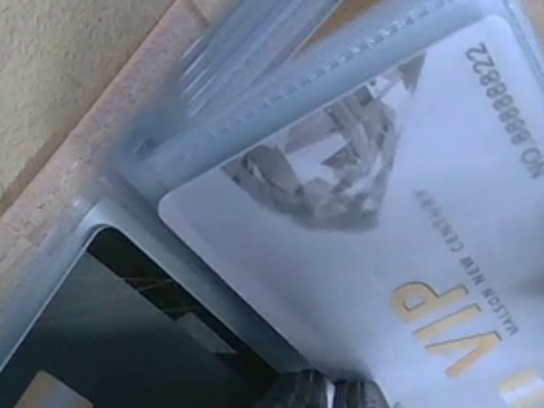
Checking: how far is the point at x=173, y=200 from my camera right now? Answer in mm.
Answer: 121 millimetres
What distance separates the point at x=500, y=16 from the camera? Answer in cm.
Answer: 10.7 centimetres
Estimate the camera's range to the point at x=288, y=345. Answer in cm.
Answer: 14.8 centimetres
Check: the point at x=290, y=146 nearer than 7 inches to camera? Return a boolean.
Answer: true
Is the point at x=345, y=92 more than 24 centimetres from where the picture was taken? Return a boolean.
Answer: false
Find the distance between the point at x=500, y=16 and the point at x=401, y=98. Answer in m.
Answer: 0.017 metres
